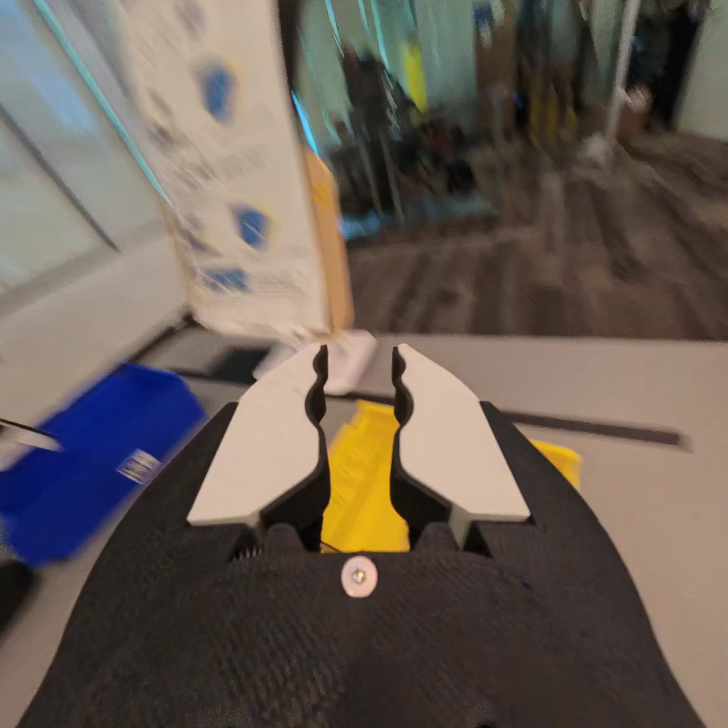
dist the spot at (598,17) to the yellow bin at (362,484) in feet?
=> About 19.0 feet.
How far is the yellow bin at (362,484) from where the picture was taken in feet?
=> About 1.2 feet.
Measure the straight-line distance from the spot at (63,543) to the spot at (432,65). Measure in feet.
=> About 20.1 feet.
